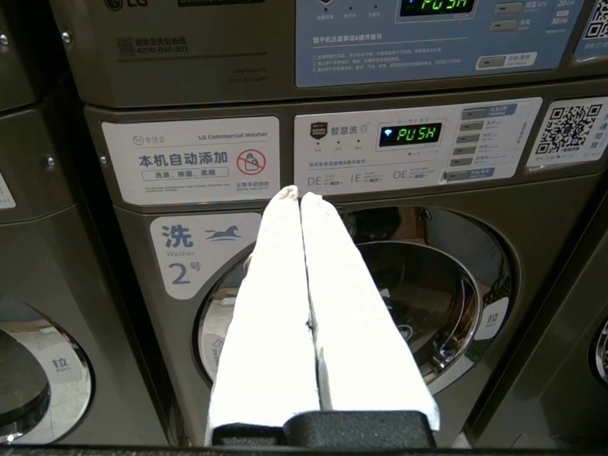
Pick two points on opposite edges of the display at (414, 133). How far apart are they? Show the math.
True size ≈ 6.7 cm
Edge pixels: (380, 136), (439, 132)
Size in pixels = √((439 − 380)² + (136 − 132)²) = 59 px
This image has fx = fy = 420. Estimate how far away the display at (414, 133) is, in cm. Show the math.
Distance = focal length × true size ÷ size in pixels = 420 × 6.7 ÷ 59 = 47.7 cm
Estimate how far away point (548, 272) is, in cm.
66.5
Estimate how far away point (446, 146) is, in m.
0.471
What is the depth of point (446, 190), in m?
0.513
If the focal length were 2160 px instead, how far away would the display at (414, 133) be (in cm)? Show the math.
Distance = focal length × true size ÷ size in pixels = 2160 × 6.7 ÷ 59 = 245.3 cm
